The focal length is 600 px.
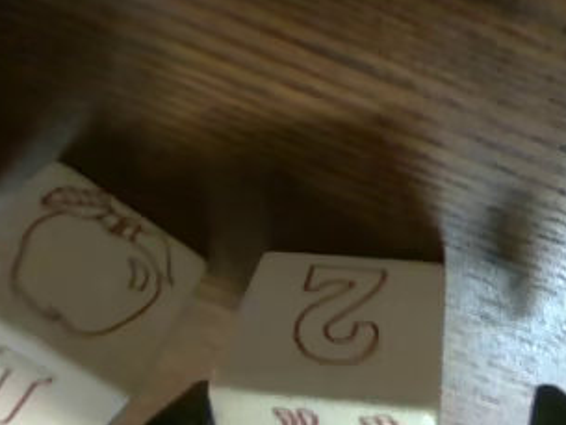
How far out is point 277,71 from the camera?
86mm

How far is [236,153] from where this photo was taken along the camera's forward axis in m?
0.095

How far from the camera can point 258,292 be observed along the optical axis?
3.75 inches

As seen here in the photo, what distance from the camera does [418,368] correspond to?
0.264 ft

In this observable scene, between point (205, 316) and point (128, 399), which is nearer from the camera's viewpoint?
point (128, 399)

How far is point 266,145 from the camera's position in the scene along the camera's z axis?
0.305 feet

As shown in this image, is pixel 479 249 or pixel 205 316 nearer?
pixel 479 249

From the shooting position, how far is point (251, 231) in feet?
0.339

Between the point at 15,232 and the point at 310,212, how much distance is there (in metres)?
0.042

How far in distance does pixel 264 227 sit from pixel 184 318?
0.096 ft

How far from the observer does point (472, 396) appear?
0.373 feet

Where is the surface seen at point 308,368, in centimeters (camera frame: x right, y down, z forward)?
(0.4, 2.1, 8.3)

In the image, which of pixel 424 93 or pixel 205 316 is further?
pixel 205 316

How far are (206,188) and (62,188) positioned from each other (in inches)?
0.86

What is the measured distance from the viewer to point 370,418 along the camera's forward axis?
78 mm

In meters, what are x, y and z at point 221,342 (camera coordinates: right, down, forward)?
(-0.011, 0.025, 0.121)

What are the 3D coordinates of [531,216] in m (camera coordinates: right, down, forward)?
(0.038, 0.001, 0.088)

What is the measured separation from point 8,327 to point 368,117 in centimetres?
5.5

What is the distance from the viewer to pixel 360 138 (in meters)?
0.088

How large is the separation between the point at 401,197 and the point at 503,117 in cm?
2.0

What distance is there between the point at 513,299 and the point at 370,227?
0.091 feet
